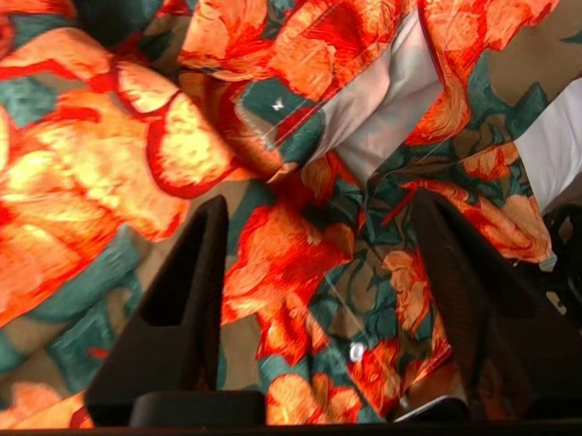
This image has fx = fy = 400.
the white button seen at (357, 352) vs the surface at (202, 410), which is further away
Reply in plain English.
Between the surface at (202, 410) and the white button seen at (357, 352), the one that lies farther from the camera is the white button seen at (357, 352).

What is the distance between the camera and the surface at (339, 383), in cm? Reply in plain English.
The distance between the lens and the surface at (339, 383) is 25.2 centimetres.

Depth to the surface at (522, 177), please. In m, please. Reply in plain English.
Looking through the camera, the surface at (522, 177) is about 0.332 metres away.

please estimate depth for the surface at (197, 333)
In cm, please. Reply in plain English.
The camera is separated from the surface at (197, 333) by 8.3 centimetres.

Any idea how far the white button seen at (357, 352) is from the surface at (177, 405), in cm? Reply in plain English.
The Euclidean distance from the white button seen at (357, 352) to the surface at (177, 405) measures 20.7 centimetres.

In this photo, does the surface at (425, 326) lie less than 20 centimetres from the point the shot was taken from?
no

